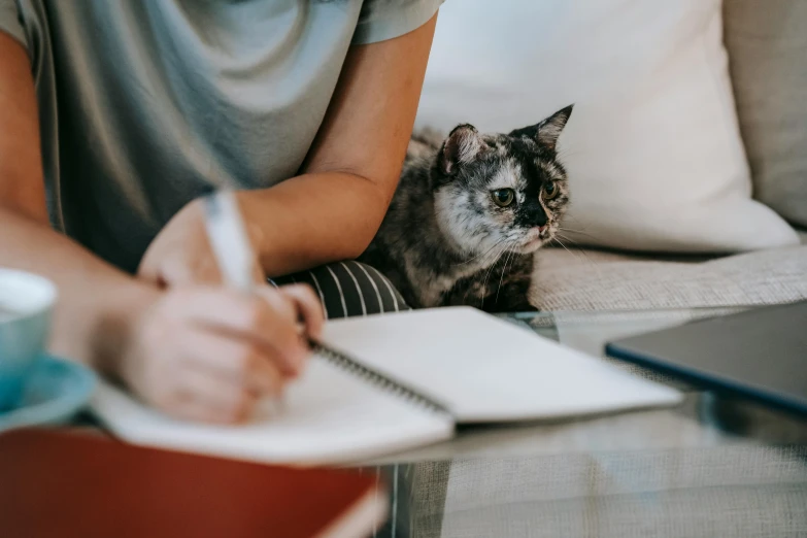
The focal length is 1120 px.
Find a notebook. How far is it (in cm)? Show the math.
Pixel: (401, 390)
Endpoints: (108, 427), (673, 390)
Size in the image = √((673 - 108)² + (427 - 390)²) = 566 px
True size ≈ 30.1 cm
Distance = focal length × true size / size in the image = 1120 × 30.1 / 566 = 59.6 cm
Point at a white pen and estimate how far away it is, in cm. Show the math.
Pixel: (230, 245)
Endpoints: (215, 192), (277, 410)
Size in the image = √((277 - 215)² + (410 - 192)²) = 227 px
True size ≈ 10.3 cm
Distance = focal length × true size / size in the image = 1120 × 10.3 / 227 = 50.8 cm
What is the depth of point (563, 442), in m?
0.584
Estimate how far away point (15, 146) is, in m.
0.720
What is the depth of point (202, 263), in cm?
62.0
